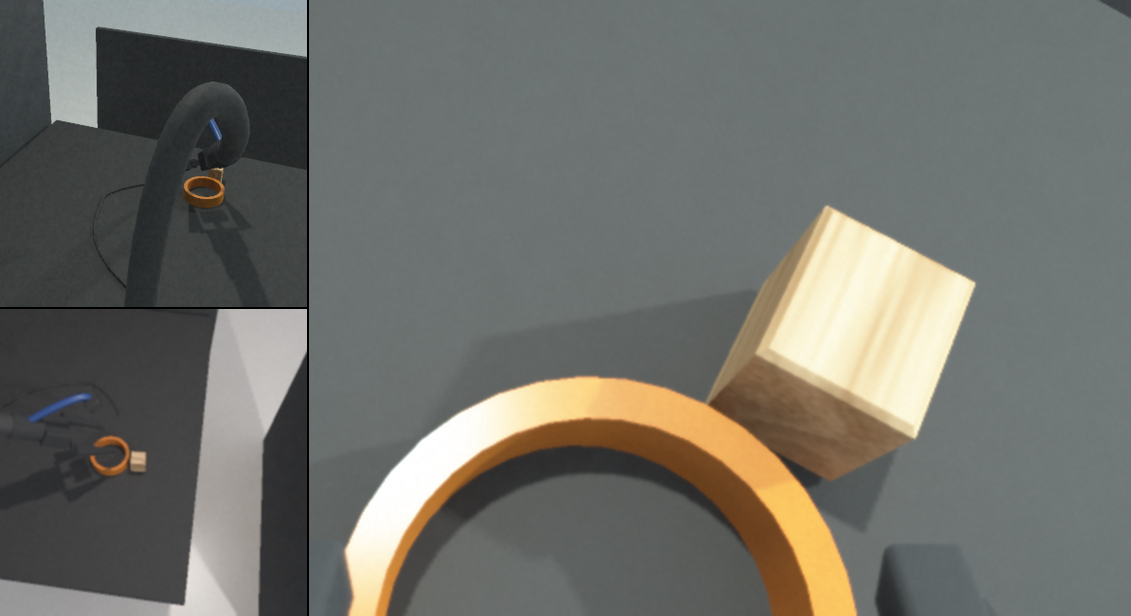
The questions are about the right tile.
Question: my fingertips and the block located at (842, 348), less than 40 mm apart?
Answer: no

